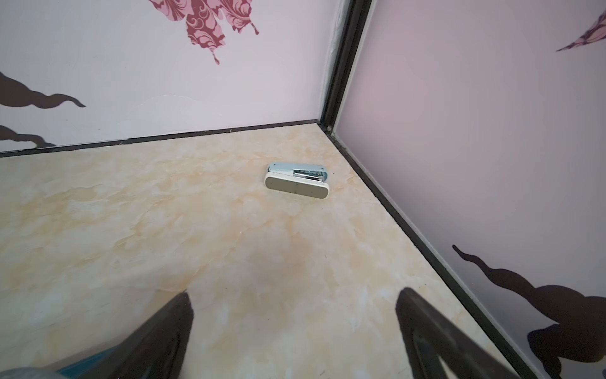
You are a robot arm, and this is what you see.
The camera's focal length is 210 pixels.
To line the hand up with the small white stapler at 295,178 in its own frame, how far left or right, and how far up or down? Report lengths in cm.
left 0.3 centimeters, down 5.9 centimeters
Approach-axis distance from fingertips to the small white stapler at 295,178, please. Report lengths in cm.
24.8 centimeters
